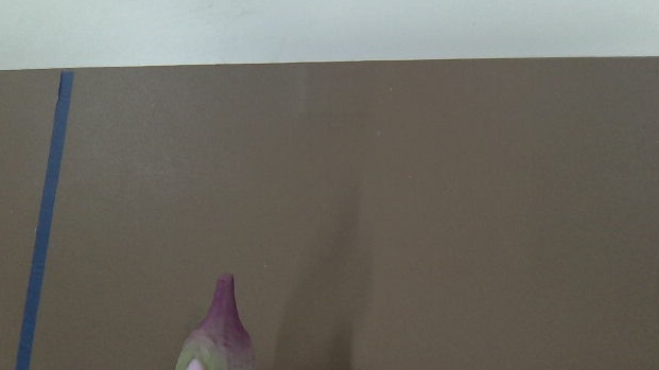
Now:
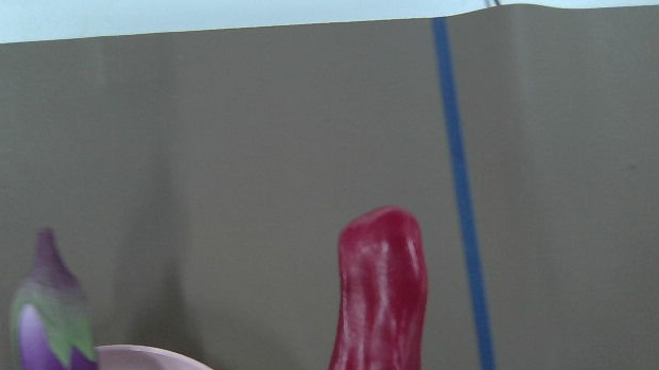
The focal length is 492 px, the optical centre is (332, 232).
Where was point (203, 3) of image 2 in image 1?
[406, 31]
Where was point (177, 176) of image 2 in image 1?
[363, 224]
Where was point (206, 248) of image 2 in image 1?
[384, 314]
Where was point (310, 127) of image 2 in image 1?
[532, 186]
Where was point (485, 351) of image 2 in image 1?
out of view
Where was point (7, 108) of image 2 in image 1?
[200, 130]
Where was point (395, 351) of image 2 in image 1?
out of view
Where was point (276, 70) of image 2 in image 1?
[497, 113]
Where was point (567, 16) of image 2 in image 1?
out of view
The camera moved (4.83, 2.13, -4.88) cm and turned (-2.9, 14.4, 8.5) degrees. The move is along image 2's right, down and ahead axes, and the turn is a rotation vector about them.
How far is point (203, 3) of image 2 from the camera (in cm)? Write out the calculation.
Match in image 1: (406, 31)
Lens distortion: small
With the camera's turn undone = (406, 31) rotated by (2.9, -14.4, -8.5) degrees = (249, 1)
Disparity in x = 249 - 203 = 46 px
Pixels from centre = 249 - 332 = -83 px
Depth = (focal length · move right - pixels from centre · move ahead) / disparity = (492 · 4.83 - (-83) · (-4.88)) / 46 = (2376.36 - 405.04) / 46 = 1971.32 / 46 = 42.9 cm
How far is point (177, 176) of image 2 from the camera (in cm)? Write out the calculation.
Match in image 1: (363, 224)
Lens distortion: small
With the camera's turn undone = (363, 224) rotated by (2.9, -14.4, -8.5) degrees = (235, 203)
Disparity in x = 235 - 177 = 58 px
Pixels from centre = 235 - 332 = -97 px
Depth = (focal length · move right - pixels from centre · move ahead) / disparity = (492 · 4.83 - (-97) · (-4.88)) / 58 = (2376.36 - 473.36) / 58 = 1903 / 58 = 32.8 cm
